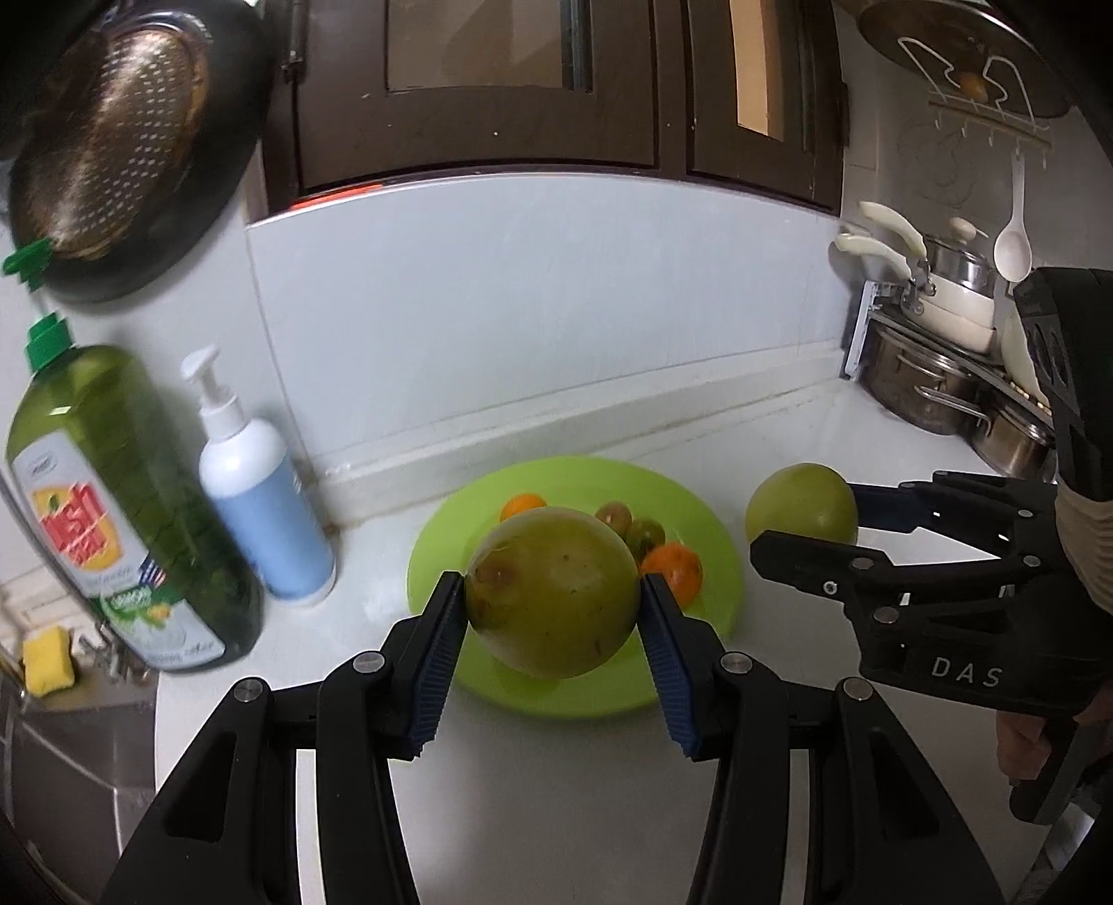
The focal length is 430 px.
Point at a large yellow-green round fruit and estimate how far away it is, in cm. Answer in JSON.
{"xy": [550, 585], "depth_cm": 9.7}
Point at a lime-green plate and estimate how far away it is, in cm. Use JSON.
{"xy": [577, 482], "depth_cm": 34.4}
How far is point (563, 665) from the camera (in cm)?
9.8
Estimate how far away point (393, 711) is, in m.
0.068
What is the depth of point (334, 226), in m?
0.218
